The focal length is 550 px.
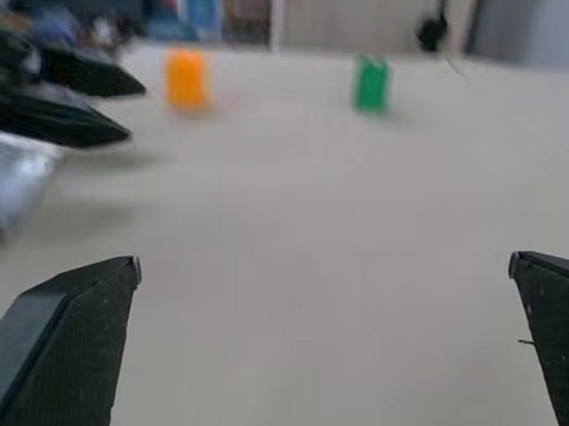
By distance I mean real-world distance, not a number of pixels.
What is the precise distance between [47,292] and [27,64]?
1.089 ft

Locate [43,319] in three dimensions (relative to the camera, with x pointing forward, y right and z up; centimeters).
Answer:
(7.1, -3.1, -1.4)

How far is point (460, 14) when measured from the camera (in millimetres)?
1121

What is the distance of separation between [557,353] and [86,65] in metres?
0.40

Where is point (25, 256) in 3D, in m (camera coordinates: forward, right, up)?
(0.296, -0.138, -0.023)

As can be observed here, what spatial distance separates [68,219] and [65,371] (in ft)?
0.91

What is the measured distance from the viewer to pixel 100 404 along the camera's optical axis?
0.08m

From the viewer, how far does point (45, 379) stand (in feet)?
0.21

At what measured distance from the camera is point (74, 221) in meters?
0.33

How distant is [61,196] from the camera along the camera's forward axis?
348 millimetres

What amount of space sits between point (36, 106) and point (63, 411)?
317 mm

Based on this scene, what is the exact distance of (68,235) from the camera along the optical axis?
0.31m

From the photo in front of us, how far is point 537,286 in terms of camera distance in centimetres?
9.3

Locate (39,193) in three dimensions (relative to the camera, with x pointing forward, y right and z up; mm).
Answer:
(347, -153, 12)

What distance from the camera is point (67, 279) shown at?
0.08 m

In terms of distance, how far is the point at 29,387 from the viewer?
0.202 feet
